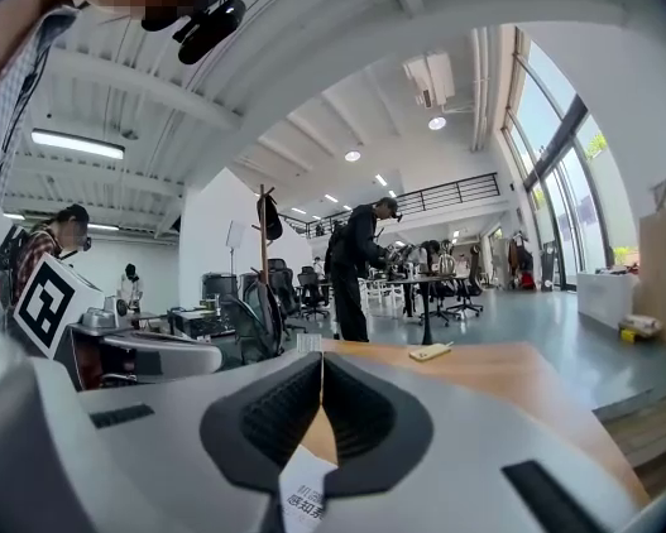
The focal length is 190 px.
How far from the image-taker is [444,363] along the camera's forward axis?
573 millimetres

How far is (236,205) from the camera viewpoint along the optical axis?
11.744 ft

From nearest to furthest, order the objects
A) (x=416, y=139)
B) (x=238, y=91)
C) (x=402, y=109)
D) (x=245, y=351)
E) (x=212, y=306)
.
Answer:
(x=245, y=351), (x=238, y=91), (x=212, y=306), (x=402, y=109), (x=416, y=139)

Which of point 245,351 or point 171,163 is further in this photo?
point 171,163

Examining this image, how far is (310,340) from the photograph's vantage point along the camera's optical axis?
0.637 m

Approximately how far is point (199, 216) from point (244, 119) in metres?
1.943

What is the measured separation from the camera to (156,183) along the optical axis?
2.214 metres

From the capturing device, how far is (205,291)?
268.8 centimetres

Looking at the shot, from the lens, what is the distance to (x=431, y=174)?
16.998ft

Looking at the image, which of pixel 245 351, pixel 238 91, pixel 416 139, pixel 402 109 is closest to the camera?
pixel 245 351

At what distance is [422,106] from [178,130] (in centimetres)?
531.0

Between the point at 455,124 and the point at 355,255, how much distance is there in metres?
5.865

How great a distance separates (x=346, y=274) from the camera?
5.433ft

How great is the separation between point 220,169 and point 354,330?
2532 mm

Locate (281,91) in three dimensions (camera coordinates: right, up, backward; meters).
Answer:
(-0.441, 1.558, -1.285)

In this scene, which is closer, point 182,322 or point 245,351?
point 245,351

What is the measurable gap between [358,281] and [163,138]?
2.826m

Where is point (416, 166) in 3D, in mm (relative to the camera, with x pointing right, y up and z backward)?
(2650, 3124, -5326)

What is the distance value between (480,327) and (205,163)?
421.9cm

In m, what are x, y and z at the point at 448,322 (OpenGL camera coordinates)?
(1.556, -0.764, -2.344)

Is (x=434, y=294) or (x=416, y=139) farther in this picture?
(x=416, y=139)

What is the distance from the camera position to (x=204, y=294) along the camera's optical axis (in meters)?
2.675

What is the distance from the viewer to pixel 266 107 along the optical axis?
1423 mm
